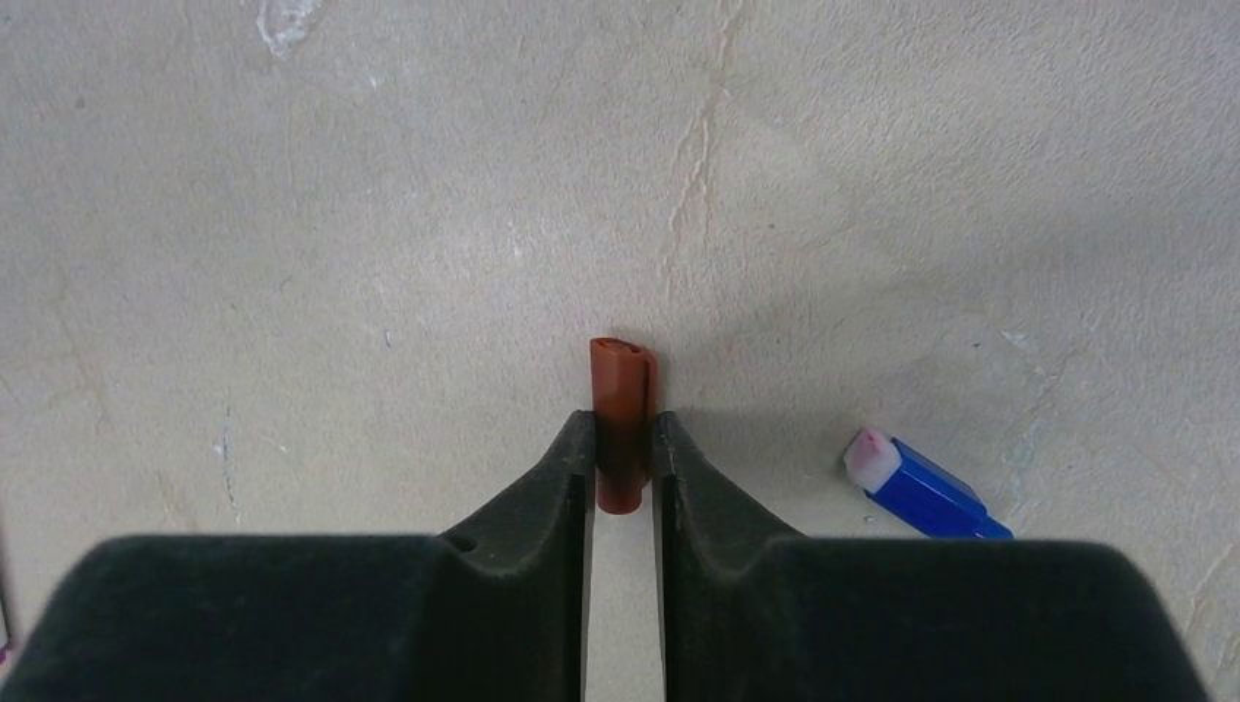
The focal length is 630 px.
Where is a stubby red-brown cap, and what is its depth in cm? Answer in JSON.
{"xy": [620, 397], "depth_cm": 14.1}
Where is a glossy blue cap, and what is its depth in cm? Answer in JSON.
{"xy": [923, 484], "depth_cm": 13.9}
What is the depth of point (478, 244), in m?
0.14
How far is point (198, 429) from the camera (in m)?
0.17
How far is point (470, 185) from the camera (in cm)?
14.2
